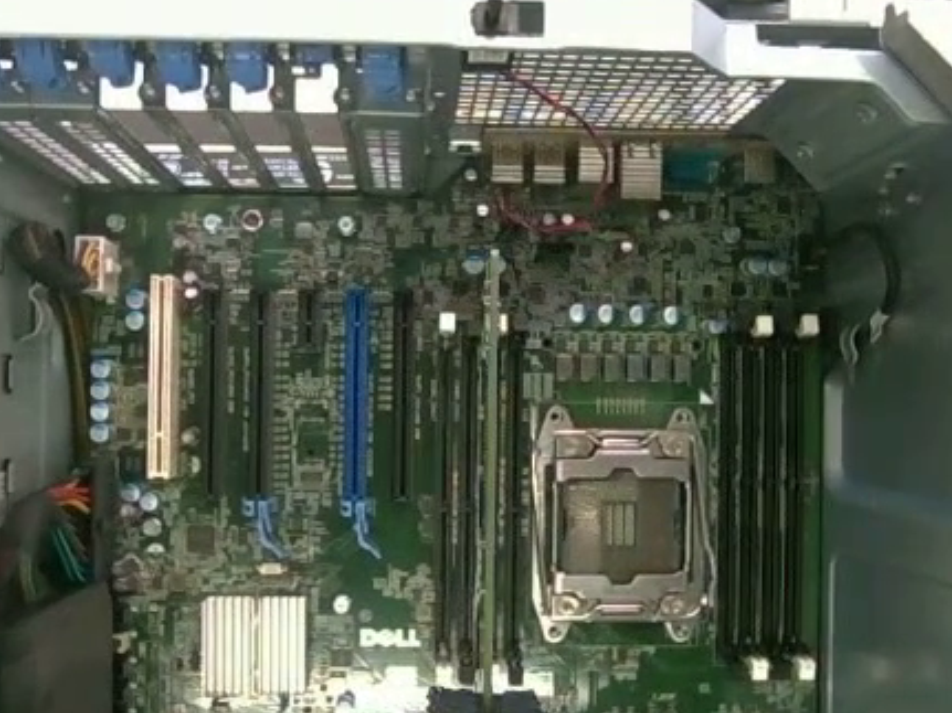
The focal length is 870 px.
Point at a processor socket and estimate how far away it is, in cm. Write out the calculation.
Pixel: (617, 495)
Edge pixels: (620, 429), (620, 621)
Size in the image = 621 - 429 = 192 px
True size ~ 8.4 cm
Depth = focal length * true size / size in the image = 870 * 8.4 / 192 = 38.1 cm
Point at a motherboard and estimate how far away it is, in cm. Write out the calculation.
Pixel: (480, 435)
Edge pixels: (121, 505), (818, 474)
Size in the image = sqrt((818 - 121)**2 + (505 - 474)**2) = 698 px
True size ~ 30.4 cm
Depth = focal length * true size / size in the image = 870 * 30.4 / 698 = 37.9 cm
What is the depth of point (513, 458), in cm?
37.9
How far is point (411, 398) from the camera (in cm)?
37.9
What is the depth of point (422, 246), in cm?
38.2
